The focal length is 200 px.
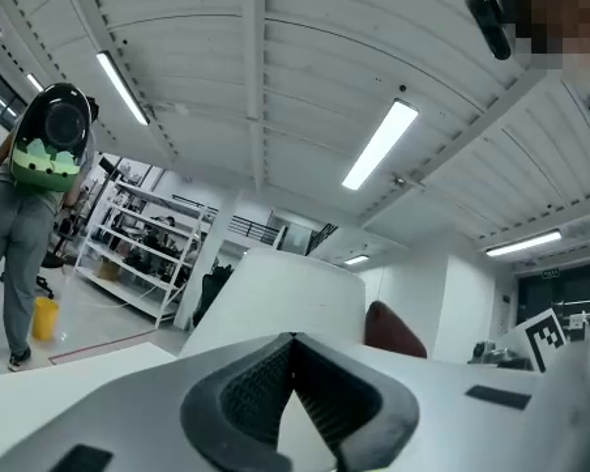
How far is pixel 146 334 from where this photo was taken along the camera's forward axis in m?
1.959

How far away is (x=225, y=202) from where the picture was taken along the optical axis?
3.413m

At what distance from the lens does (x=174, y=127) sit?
269.6 centimetres

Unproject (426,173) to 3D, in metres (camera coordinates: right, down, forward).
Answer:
(1.486, -0.713, 1.950)

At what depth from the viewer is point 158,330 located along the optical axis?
222.4cm

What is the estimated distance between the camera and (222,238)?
10.669 ft

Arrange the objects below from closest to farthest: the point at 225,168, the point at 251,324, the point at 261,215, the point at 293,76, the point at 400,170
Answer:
the point at 251,324, the point at 293,76, the point at 400,170, the point at 225,168, the point at 261,215

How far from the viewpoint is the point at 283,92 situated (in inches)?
69.92

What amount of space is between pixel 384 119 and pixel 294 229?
483.7 cm

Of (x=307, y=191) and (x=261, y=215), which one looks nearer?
(x=307, y=191)

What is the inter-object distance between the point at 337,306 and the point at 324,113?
221.8 centimetres

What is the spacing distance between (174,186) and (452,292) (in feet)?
26.649

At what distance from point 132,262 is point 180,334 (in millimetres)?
1417

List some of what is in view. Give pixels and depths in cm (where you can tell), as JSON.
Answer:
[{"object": "shade", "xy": [289, 293], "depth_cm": 16.0}, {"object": "cloth", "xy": [393, 330]}]

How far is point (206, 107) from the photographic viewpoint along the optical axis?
2.216 m

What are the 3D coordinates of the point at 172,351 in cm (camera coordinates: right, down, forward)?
(-142.5, 135.0, 187.6)

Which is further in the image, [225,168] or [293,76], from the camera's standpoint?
[225,168]

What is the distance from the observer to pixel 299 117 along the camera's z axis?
2029mm
